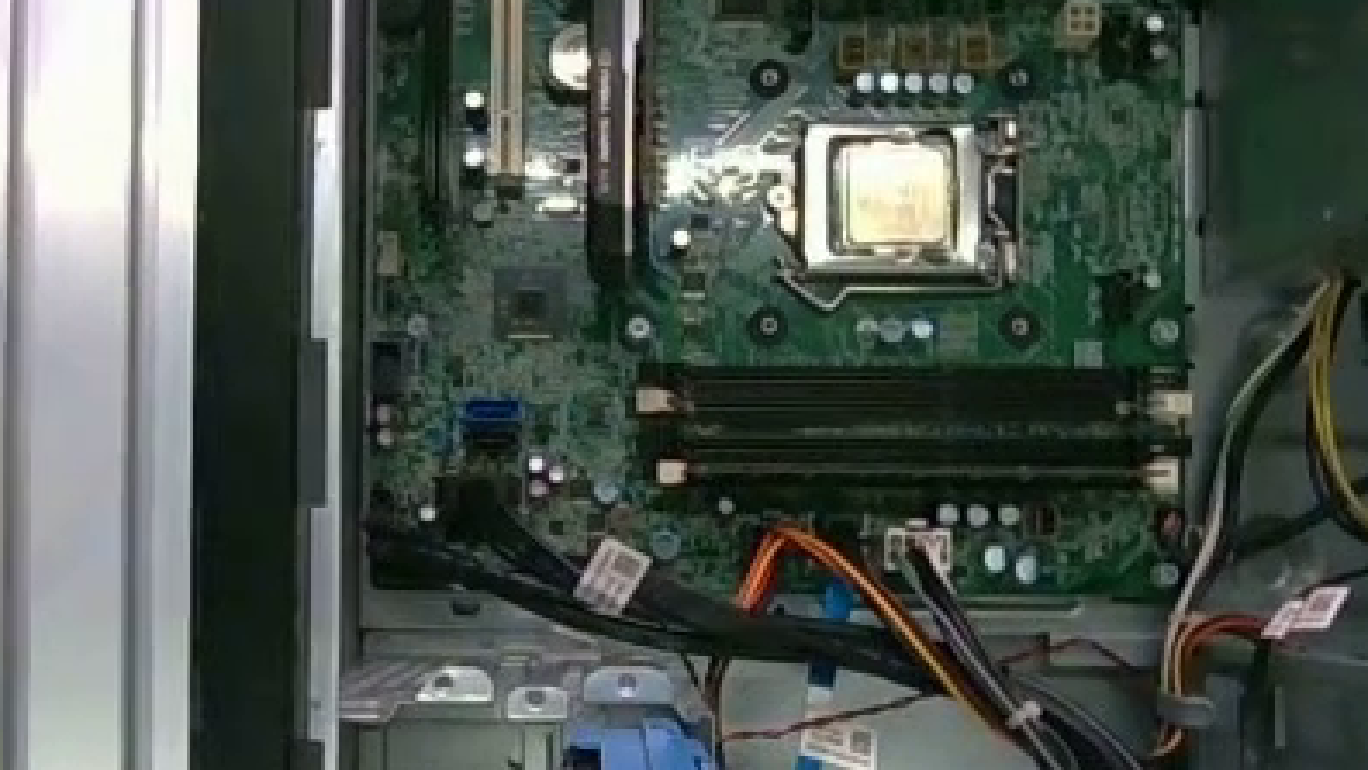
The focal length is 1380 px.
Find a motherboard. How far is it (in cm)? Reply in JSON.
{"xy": [779, 112], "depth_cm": 41.5}
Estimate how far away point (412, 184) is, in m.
0.415
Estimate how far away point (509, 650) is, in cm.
40.9
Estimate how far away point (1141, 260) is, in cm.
41.2
